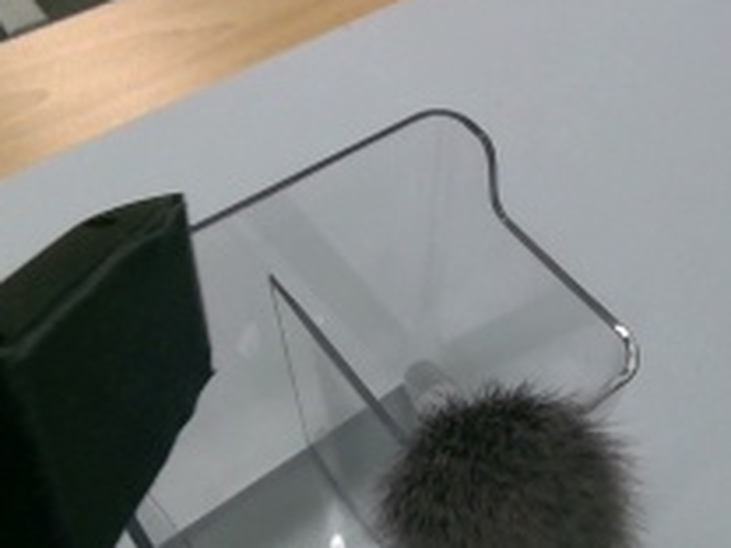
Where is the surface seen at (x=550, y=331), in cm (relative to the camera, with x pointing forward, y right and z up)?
(15.0, 3.7, -1.2)

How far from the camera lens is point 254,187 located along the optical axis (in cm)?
27.7

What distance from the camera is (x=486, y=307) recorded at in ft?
0.550

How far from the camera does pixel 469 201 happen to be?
15.3 cm

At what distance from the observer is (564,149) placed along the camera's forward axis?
11.17 inches

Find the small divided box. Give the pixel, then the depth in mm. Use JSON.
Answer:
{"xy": [427, 244], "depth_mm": 170}

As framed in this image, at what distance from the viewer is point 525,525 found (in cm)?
7.2

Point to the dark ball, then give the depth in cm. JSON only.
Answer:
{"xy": [514, 514], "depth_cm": 7.3}

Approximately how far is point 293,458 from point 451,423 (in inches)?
5.62

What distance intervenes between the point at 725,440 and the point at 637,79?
16.1cm

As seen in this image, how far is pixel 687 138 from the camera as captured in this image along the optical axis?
285 mm

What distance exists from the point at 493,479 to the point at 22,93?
1.058ft

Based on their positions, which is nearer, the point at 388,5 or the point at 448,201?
the point at 448,201

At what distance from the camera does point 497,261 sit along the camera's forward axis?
0.156 m

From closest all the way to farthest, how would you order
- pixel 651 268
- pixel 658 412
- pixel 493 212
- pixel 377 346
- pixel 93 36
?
pixel 493 212 < pixel 377 346 < pixel 658 412 < pixel 651 268 < pixel 93 36

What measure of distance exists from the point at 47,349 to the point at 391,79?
10.04 inches

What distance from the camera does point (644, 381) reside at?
0.223 m

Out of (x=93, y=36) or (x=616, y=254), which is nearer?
(x=616, y=254)

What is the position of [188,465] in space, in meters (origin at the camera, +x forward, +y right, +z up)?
(0.209, -0.046, -0.051)
